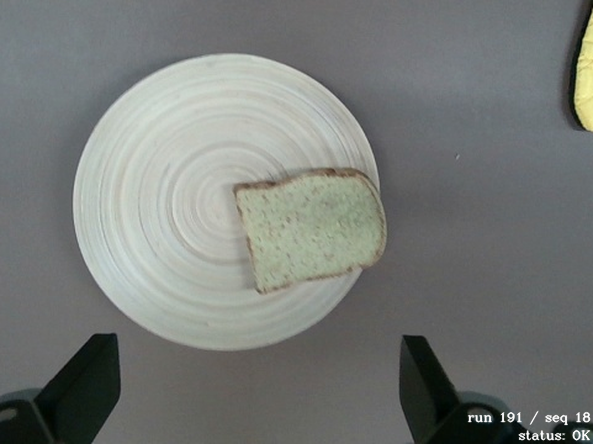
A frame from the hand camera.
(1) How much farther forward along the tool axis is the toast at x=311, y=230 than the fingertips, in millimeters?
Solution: 322 mm in the pointing direction.
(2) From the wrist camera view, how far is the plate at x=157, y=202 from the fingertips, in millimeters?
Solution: About 342 mm.
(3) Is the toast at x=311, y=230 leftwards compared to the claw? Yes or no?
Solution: no
